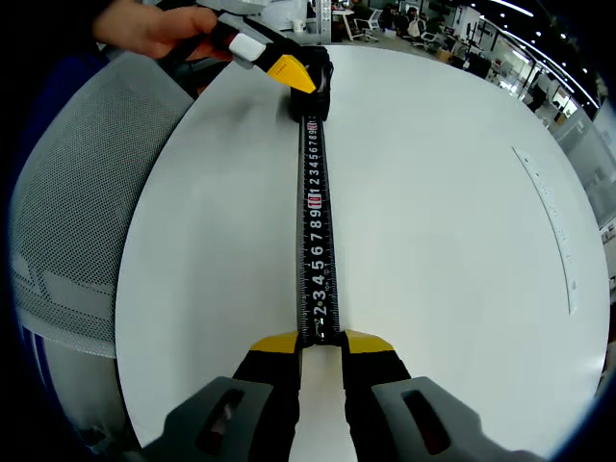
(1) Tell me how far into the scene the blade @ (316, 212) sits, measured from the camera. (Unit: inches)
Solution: 6
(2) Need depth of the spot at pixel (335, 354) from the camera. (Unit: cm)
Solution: 12
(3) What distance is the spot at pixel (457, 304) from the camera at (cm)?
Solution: 13
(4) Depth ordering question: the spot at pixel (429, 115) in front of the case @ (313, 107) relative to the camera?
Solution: nope
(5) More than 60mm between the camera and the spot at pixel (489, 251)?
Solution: yep
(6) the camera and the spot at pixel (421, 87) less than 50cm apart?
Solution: yep
